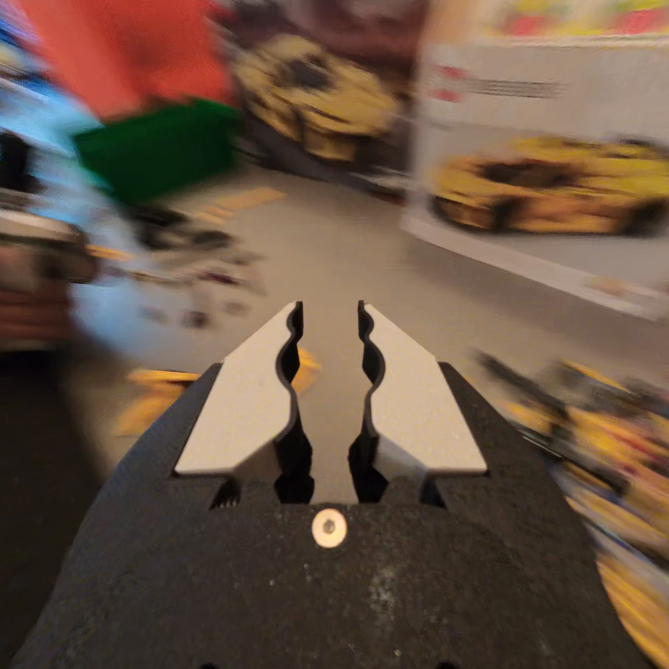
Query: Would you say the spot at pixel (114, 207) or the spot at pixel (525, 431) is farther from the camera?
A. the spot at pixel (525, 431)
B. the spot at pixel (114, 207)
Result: B
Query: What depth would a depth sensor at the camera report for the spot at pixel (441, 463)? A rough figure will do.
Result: 6 cm
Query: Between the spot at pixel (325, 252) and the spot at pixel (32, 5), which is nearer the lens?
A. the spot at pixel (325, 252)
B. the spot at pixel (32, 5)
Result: A
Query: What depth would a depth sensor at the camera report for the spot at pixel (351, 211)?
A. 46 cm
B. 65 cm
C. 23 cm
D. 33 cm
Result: A
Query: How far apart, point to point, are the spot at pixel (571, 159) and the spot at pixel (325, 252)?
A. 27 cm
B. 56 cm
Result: A
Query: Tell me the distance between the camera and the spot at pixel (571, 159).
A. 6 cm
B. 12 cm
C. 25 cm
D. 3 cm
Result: C
